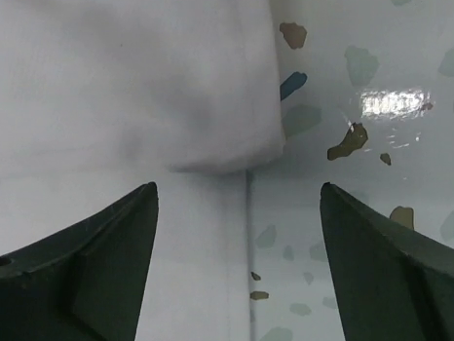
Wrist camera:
lateral correction for the cloth near [95, 38] - Left by 56 millimeters.
fingertip advance needed to reach the cloth near [95, 38] - 46 millimeters.
